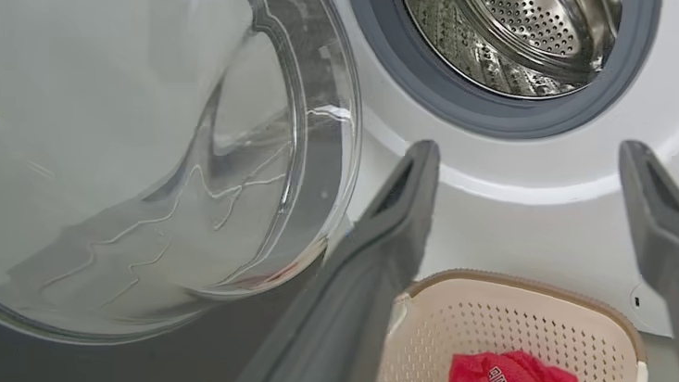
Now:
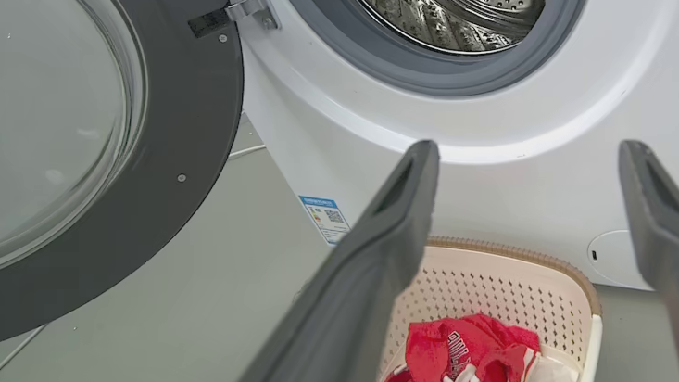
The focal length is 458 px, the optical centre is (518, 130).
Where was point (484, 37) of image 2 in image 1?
[533, 80]
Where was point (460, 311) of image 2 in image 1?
[501, 347]
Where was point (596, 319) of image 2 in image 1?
[641, 366]
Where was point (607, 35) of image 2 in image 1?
[664, 92]
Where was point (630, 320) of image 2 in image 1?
[669, 369]
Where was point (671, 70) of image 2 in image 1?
out of view
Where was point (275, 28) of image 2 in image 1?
[351, 67]
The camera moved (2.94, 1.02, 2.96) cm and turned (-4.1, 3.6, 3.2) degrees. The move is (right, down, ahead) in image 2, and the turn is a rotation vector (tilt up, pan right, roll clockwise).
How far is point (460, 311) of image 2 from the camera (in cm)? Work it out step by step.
Same point in image 1: (501, 347)
Lens distortion: small
With the camera's turn undone = (501, 347) rotated by (4.1, -3.6, -3.2) degrees = (484, 310)
Parallax in x = 484 - 460 = 24 px
Pixels from centre = 484 - 518 = -34 px
Depth = (focal length * move right - pixels from centre * move ahead) / parallax = (458 * 2.94 - (-34) * 2.96) / 24 = (1346.52 - (-100.64)) / 24 = 1447.16 / 24 = 60.3 cm
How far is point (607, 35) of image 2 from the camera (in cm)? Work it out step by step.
Same point in image 1: (664, 92)
Lens distortion: small
With the camera's turn undone = (664, 92) rotated by (4.1, -3.6, -3.2) degrees = (631, 52)
Parallax in x = 631 - 607 = 24 px
Pixels from centre = 631 - 518 = 113 px
Depth = (focal length * move right - pixels from centre * move ahead) / parallax = (458 * 2.94 - 113 * 2.96) / 24 = (1346.52 - 334.48) / 24 = 1012.04 / 24 = 42.2 cm
